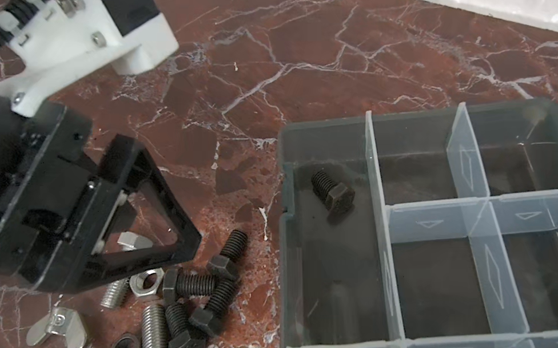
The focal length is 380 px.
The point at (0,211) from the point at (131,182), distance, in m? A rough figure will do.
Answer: 0.05m
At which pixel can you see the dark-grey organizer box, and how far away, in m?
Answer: (287,237), 0.25m
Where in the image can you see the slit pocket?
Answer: The camera can't see the slit pocket from here.
